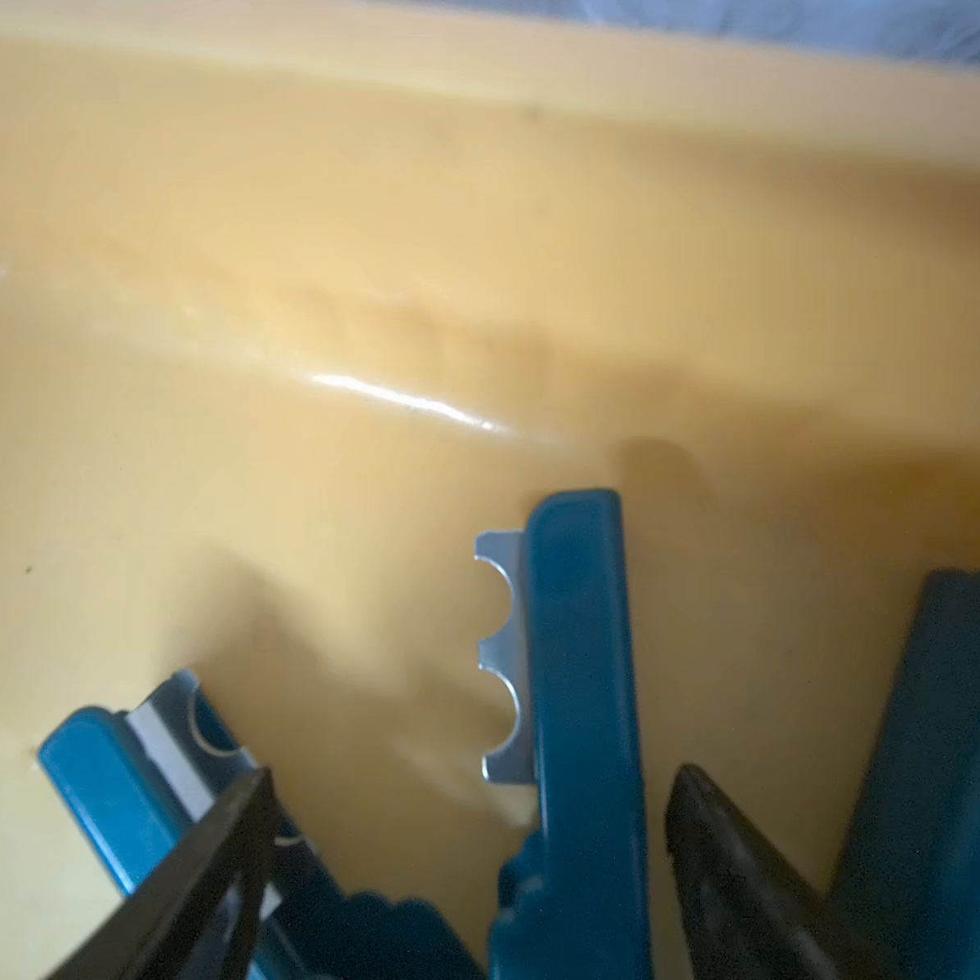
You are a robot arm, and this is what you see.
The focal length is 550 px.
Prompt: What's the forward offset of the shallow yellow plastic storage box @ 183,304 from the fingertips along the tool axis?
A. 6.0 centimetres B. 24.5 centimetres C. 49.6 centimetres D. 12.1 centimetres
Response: A.

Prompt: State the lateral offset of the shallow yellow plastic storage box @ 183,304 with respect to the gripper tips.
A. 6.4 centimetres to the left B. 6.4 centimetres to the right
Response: A.

